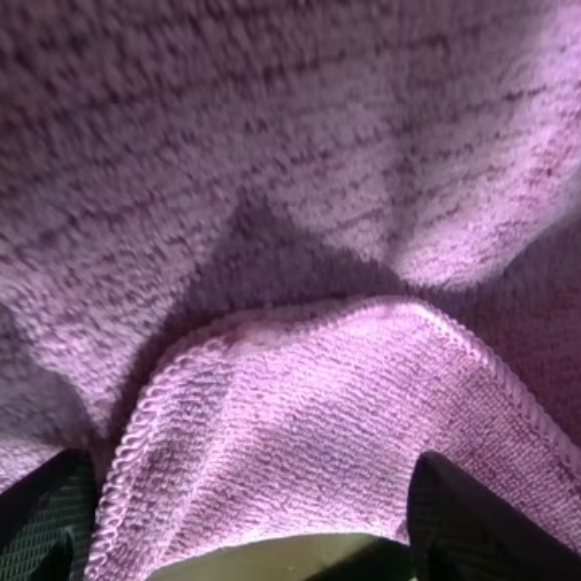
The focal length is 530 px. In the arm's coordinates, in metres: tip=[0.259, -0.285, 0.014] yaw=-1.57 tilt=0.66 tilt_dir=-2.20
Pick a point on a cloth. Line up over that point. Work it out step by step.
Cloth: at (44, 178)
Going straight down, the gripper lands at: (211, 427)
Gap right in the image: about -0.013 m
Gap up in the image: about 0.055 m
Image right, in the arm's axes = (cos(yaw), sin(yaw)) = (cos(-1.57), sin(-1.57)) = (0.001, -1.000)
Image up, in the arm's axes = (-sin(yaw), cos(yaw)) = (1.000, 0.001)
Move = gap right * image right + gap up * image up = -0.013 * (0.001, -1.000) + 0.055 * (1.000, 0.001) = (0.055, 0.013) m
Target = tip + move = (0.259, -0.285) + (0.055, 0.013) = (0.314, -0.272) m
Length of the move = sqrt(0.055^2 + 0.013^2) = 0.057 m
Lined up before the move (within 0.02 m)? 0.057 >= 0.02, so no
